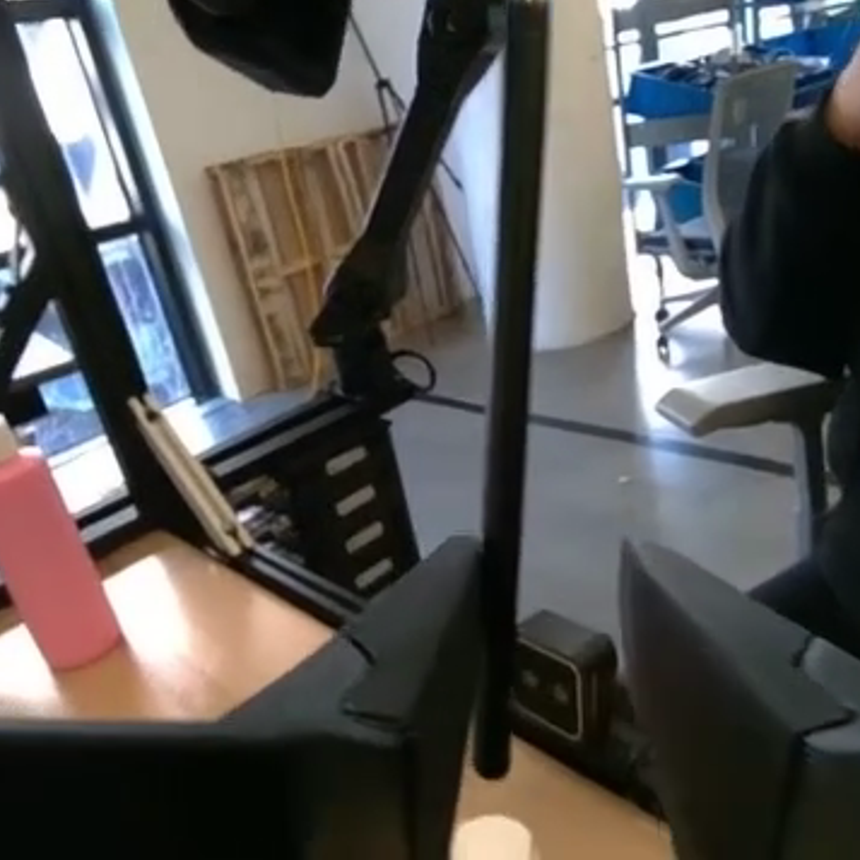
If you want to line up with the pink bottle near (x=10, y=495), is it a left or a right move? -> left
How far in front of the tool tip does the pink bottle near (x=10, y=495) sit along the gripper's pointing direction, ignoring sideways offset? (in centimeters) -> 31.3
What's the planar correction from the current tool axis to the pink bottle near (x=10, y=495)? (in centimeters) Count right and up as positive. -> -28.1, -13.1
